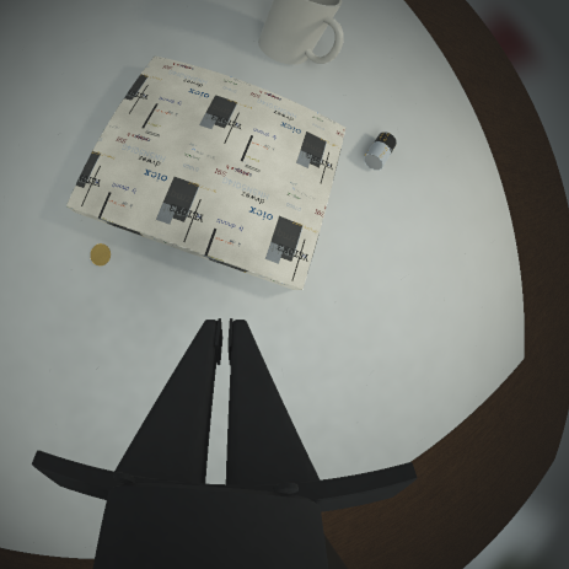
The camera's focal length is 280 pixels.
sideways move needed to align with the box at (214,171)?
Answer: 20 mm left
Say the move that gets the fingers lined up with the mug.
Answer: 70 mm right, 212 mm up
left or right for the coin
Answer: left
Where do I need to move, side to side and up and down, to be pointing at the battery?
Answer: 165 mm right, 63 mm up
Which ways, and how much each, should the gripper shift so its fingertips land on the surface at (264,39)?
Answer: 32 mm right, 203 mm up, 285 mm forward
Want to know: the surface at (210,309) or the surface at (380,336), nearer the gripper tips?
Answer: the surface at (210,309)
